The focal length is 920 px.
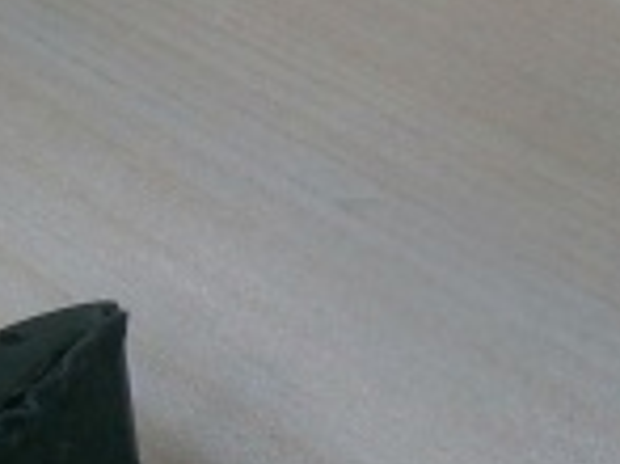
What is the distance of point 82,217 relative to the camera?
122 mm

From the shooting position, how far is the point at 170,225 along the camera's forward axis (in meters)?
0.120

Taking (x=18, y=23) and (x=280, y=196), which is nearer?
(x=280, y=196)

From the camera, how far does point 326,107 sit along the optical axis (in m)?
0.126

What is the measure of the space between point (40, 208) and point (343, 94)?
0.137ft

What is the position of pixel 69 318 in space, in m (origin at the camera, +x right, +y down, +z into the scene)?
(-0.020, 0.008, 0.084)

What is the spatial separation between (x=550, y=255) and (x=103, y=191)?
0.058 meters

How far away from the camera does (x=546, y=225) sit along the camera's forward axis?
4.41 inches

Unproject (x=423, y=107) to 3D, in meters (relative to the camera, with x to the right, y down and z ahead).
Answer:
(0.016, -0.017, 0.124)

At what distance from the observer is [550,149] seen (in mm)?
118

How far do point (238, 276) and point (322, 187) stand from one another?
0.016 meters

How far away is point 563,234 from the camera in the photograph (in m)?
0.111

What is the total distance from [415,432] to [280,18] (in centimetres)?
6.5

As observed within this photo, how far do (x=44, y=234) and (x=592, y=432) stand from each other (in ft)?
0.235

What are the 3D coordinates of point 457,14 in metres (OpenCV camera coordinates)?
(0.021, -0.031, 0.131)

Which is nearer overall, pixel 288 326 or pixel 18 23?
pixel 288 326

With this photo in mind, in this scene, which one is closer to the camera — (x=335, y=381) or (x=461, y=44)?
(x=335, y=381)

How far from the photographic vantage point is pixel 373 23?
5.22 inches

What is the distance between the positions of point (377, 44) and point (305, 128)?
0.67 inches

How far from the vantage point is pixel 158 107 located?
0.427 ft

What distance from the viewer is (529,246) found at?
0.111 metres
